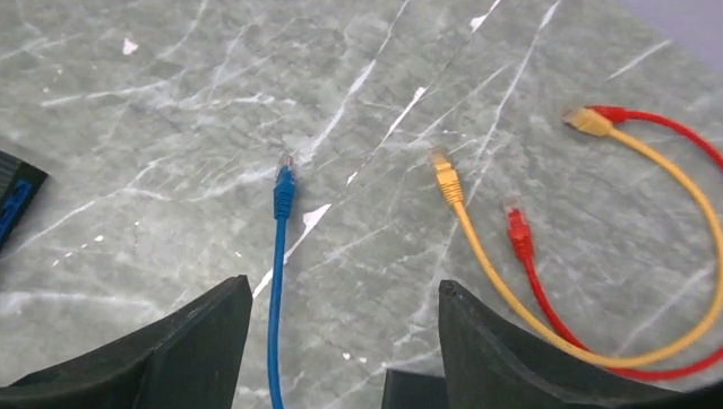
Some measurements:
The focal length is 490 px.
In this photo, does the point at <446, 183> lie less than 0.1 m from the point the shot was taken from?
no

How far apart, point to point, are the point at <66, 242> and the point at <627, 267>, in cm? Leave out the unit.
37.3

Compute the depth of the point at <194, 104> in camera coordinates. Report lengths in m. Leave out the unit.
0.339

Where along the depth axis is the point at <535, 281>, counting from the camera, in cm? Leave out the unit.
32.1

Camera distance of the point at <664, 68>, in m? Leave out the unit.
0.382

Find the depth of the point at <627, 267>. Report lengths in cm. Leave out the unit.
33.7

